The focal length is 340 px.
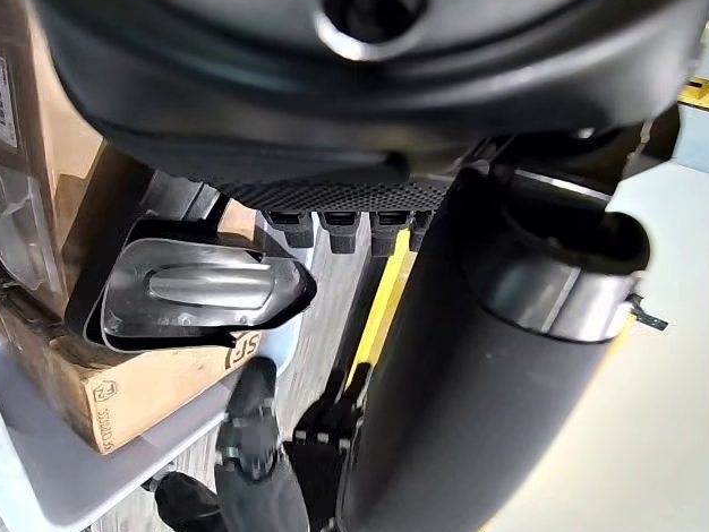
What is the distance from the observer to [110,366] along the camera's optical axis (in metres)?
0.35

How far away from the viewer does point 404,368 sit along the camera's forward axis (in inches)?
2.79

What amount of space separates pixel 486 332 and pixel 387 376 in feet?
0.09

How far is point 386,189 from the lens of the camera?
0.09 meters

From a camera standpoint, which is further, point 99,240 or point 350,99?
point 99,240

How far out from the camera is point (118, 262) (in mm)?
323

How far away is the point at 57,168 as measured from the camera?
284 millimetres

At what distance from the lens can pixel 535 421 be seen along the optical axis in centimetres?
6.4

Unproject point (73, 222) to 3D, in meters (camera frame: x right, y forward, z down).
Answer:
(-0.241, 0.306, -0.037)

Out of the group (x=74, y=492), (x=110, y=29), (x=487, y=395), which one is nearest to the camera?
(x=110, y=29)

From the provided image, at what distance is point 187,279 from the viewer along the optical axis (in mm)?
382

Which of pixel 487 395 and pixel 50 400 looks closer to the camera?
pixel 487 395

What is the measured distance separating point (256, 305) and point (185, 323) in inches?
3.58

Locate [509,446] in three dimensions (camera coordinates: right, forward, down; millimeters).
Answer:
(31, 68, 36)

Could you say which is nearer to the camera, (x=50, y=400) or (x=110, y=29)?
(x=110, y=29)

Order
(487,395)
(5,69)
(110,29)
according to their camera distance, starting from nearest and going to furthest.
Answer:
(110,29)
(487,395)
(5,69)

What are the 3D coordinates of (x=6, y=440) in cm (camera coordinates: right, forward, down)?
(-26.3, 26.1, 13.2)

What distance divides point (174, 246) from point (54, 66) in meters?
0.34

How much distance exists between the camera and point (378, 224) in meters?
0.14

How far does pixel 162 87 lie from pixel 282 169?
0.060ft

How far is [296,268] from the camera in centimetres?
50.8

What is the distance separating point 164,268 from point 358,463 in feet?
1.11

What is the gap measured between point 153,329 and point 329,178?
1.283 feet
